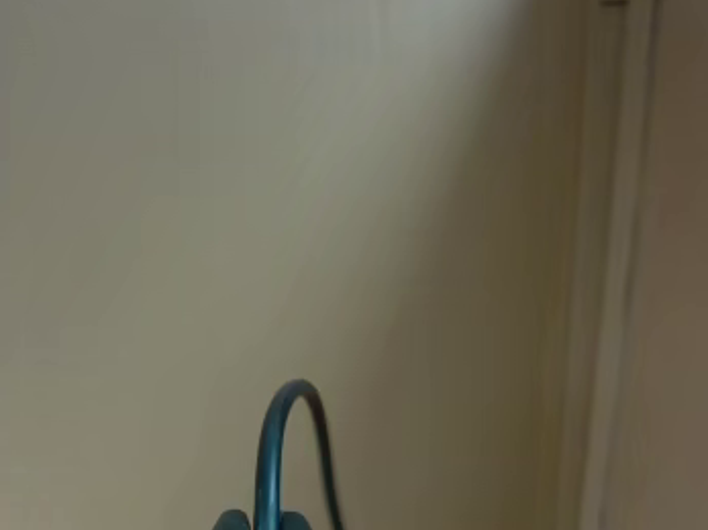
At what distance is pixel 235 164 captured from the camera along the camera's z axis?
470 millimetres

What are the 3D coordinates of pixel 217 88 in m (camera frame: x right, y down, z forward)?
(-0.094, -0.120, 0.448)

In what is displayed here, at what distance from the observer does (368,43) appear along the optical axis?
486 millimetres

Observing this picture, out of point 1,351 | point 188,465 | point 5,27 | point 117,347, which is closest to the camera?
point 5,27

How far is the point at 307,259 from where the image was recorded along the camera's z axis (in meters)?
0.519

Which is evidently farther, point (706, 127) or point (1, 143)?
point (706, 127)

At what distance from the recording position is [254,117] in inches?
18.31

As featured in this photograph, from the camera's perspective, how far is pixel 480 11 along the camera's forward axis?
20.30 inches

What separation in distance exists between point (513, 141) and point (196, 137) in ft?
0.855

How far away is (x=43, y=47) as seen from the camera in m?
0.394

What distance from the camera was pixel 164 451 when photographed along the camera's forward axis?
51.9cm

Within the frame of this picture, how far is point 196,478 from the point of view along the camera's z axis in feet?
1.778

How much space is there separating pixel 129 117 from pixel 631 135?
0.412 m

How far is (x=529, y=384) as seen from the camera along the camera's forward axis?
66.3 centimetres

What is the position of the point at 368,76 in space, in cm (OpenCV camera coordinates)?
(0.8, -13.6, 49.3)

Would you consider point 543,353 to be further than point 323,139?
Yes

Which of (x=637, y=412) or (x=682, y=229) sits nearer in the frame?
(x=682, y=229)

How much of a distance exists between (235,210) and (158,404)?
0.545 feet

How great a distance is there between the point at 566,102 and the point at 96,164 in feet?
1.235

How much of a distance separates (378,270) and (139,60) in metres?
0.245

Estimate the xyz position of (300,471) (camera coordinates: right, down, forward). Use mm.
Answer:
(-49, 188, 591)

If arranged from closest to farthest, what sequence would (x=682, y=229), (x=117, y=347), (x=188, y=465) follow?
(x=117, y=347) → (x=188, y=465) → (x=682, y=229)

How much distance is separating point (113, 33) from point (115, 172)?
8.8 centimetres
